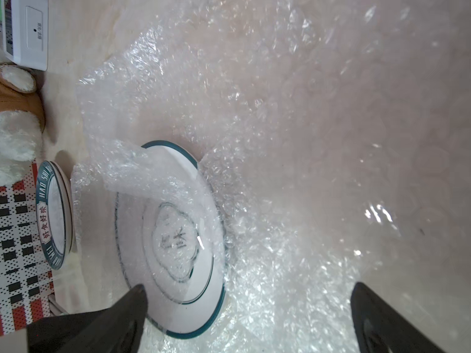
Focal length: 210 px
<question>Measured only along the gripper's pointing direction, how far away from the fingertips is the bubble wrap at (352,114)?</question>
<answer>About 64 millimeters.</answer>
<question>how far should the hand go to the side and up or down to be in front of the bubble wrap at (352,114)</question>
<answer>The move is 64 millimeters to the right and 67 millimeters up.</answer>
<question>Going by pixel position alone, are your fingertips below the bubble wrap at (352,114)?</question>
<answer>Yes.</answer>
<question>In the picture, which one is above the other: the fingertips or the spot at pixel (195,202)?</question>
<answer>The spot at pixel (195,202) appears above the fingertips in the picture.</answer>
